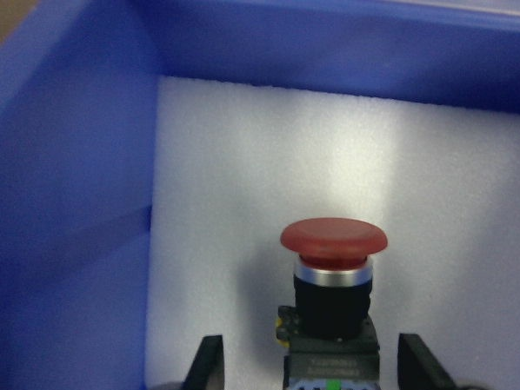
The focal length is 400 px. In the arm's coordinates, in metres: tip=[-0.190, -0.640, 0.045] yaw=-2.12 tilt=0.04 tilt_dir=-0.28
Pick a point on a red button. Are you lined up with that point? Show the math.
Red button: at (332, 260)
Going straight down, the gripper lands at: (309, 353)
Error right in the picture ≈ 0.008 m
Error up in the picture ≈ 0.041 m
Picture right, in the arm's axes = (cos(yaw), sin(yaw)) = (cos(-2.12), sin(-2.12)) = (-0.522, -0.853)
Picture up, in the arm's axes = (-sin(yaw), cos(yaw)) = (0.853, -0.522)
Move = error right × picture right + error up × picture up = 0.008 × (-0.522, -0.853) + 0.041 × (0.853, -0.522) = (0.031, -0.028) m
New position = tip + move = (-0.190, -0.640) + (0.031, -0.028) = (-0.159, -0.668) m
Distance to move = √(0.031² + (-0.028)²) = 0.042 m
Lined up (within 0.02 m)? 0.042 ≥ 0.02, so no
